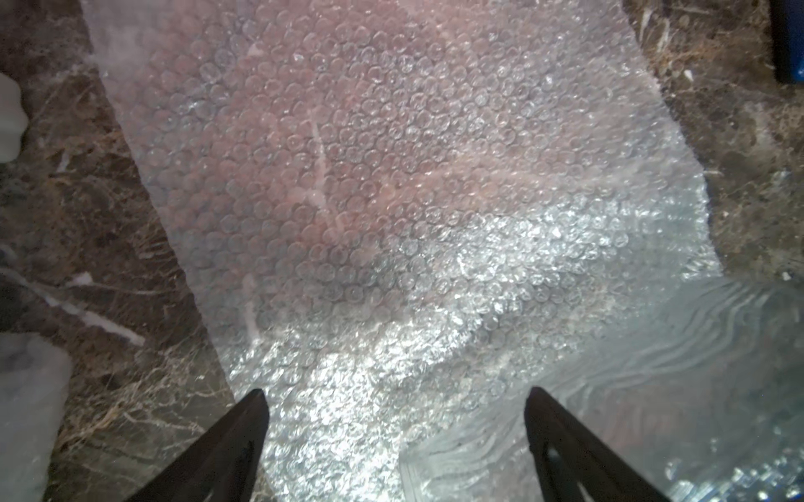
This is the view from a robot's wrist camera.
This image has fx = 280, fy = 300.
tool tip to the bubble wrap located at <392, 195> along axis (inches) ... 3.7
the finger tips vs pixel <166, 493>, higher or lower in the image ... higher
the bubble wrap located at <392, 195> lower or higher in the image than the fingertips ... higher
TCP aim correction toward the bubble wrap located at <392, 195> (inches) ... left: 0.1, up: 1.5
